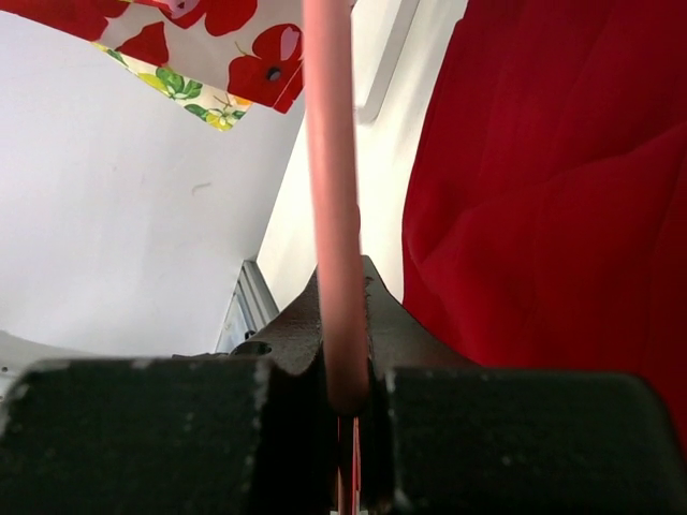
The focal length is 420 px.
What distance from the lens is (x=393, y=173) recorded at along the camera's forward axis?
1.374ft

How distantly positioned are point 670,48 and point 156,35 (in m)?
0.281

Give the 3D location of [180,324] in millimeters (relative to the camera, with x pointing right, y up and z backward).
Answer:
(-324, -126, -807)

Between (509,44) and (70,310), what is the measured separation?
76.6cm

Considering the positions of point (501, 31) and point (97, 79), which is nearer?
point (501, 31)

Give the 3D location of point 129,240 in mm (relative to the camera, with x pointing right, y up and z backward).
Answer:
(-373, 31, -710)

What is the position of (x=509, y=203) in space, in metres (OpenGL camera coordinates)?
(0.103, 0.036, -0.268)

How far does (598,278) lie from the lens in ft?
0.703

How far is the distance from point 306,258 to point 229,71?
30.0 cm

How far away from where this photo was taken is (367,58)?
49.6 cm

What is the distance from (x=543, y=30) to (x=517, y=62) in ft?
0.078

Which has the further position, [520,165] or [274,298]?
[274,298]

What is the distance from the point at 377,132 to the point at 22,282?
0.619m

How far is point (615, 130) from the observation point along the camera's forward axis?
0.224m

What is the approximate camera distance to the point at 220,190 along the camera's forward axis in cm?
73.7

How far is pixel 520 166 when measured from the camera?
27.4cm

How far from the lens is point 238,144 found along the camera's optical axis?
2.355 ft

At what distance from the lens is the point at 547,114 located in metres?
0.261

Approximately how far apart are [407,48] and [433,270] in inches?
10.63

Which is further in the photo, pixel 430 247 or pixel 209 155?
pixel 209 155

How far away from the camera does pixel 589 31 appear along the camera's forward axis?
0.809 ft
